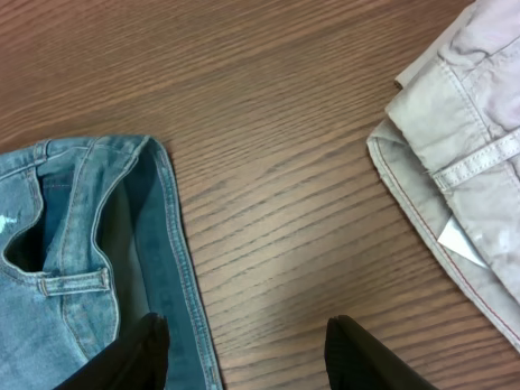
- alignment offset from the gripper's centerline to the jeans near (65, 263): left 12 centimeters, then down 7 centimeters
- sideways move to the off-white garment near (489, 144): right 13 centimeters
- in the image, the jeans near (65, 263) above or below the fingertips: above
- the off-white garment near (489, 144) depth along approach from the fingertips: 12 centimeters
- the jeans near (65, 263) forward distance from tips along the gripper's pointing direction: 13 centimeters
